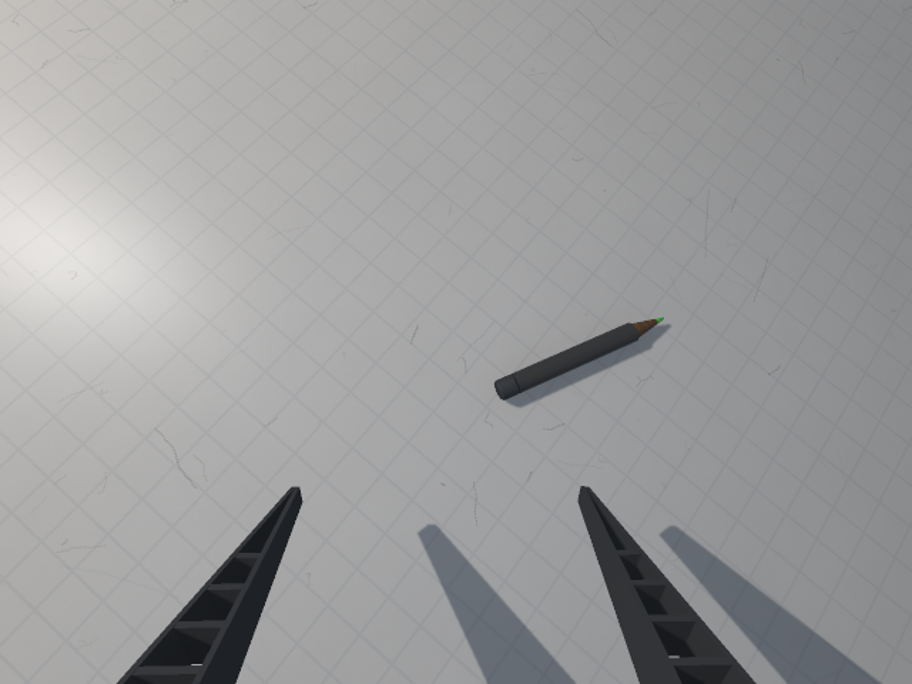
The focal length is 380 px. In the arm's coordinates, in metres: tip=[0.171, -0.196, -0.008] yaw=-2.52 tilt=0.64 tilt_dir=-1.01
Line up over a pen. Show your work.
Pen: at (572, 358)
Spot straight below the gripper: (437, 475)
Error right in the picture: about 0.065 m
Error up in the picture: about 0.056 m
Picture right, in the arm's axes = (cos(yaw), sin(yaw)) = (cos(-2.52), sin(-2.52)) = (-0.813, -0.582)
Picture up, in the arm's axes = (-sin(yaw), cos(yaw)) = (0.582, -0.813)
Move = error right * picture right + error up * picture up = 0.065 * (-0.813, -0.582) + 0.056 * (0.582, -0.813) = (-0.020, -0.083) m
Goal = tip + move = (0.171, -0.196) + (-0.020, -0.083) = (0.151, -0.279) m
Distance to move = sqrt((-0.020)^2 + (-0.083)^2) = 0.085 m
Lined up before the move (within 0.02 m)? 0.085 >= 0.02, so no
